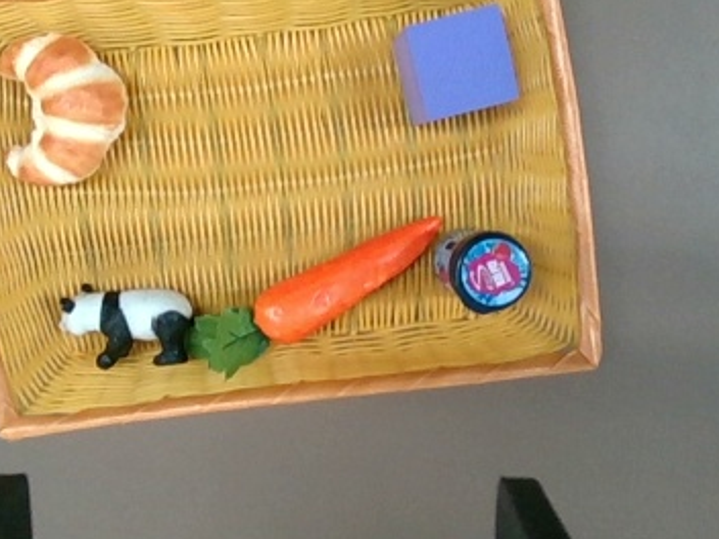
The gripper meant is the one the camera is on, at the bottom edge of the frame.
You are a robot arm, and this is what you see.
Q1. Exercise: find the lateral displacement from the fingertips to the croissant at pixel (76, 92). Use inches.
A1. Left: 5.6 in.

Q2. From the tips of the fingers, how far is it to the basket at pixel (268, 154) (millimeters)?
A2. 406 mm.

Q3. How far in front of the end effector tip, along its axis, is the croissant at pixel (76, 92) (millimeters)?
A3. 356 mm.

